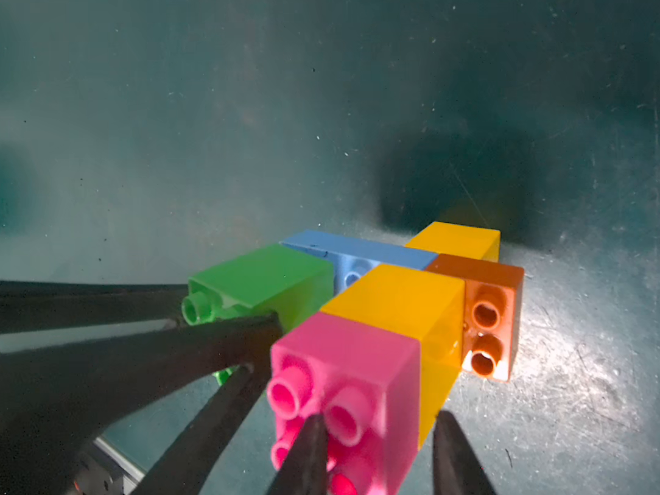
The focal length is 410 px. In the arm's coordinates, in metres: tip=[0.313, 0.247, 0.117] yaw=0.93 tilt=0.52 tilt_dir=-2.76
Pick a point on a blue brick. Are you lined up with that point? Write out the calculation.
Blue brick: pixel (355, 256)
Going straight down, the gripper lands at: (369, 441)
Gap right in the picture: about -0.030 m
Gap up in the picture: about 0.023 m
Picture right, in the arm's axes = (cos(yaw), sin(yaw)) = (cos(0.93), sin(0.93)) = (0.598, 0.802)
Picture up, in the arm's axes = (-sin(yaw), cos(yaw)) = (-0.802, 0.598)
Move = gap right * picture right + gap up * picture up = -0.030 * (0.598, 0.802) + 0.023 * (-0.802, 0.598) = (-0.036, -0.010) m
Goal = tip + move = (0.313, 0.247) + (-0.036, -0.010) = (0.277, 0.237) m
Distance to move = sqrt((-0.036)^2 + (-0.010)^2) = 0.037 m
Lined up (within 0.02 m)? 0.037 >= 0.02, so no
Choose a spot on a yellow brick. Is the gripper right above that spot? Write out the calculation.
Yellow brick: pixel (407, 302)
Going straight down, the gripper lands at: (369, 441)
Gap right in the picture: about 0.000 m
Gap up in the picture: about 0.022 m
Picture right, in the arm's axes = (cos(yaw), sin(yaw)) = (cos(0.93), sin(0.93)) = (0.598, 0.802)
Picture up, in the arm's axes = (-sin(yaw), cos(yaw)) = (-0.802, 0.598)
Move = gap right * picture right + gap up * picture up = 0.000 * (0.598, 0.802) + 0.022 * (-0.802, 0.598) = (-0.018, 0.013) m
Goal = tip + move = (0.313, 0.247) + (-0.018, 0.013) = (0.295, 0.260) m
Distance to move = sqrt((-0.018)^2 + 0.013^2) = 0.022 m
Lined up (within 0.02 m)? 0.022 >= 0.02, so no
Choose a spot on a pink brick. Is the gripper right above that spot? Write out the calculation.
Pink brick: pixel (346, 368)
Going straight down, the gripper lands at: (369, 441)
Gap right in the picture: about -0.001 m
Gap up in the picture: about 0.020 m
Picture right, in the arm's axes = (cos(yaw), sin(yaw)) = (cos(0.93), sin(0.93)) = (0.598, 0.802)
Picture up, in the arm's axes = (-sin(yaw), cos(yaw)) = (-0.802, 0.598)
Move = gap right * picture right + gap up * picture up = -0.001 * (0.598, 0.802) + 0.020 * (-0.802, 0.598) = (-0.017, 0.011) m
Goal = tip + move = (0.313, 0.247) + (-0.017, 0.011) = (0.296, 0.258) m
Distance to move = sqrt((-0.017)^2 + 0.011^2) = 0.02025 m
Lined up (within 0.02 m)? 0.02025 >= 0.02, so no
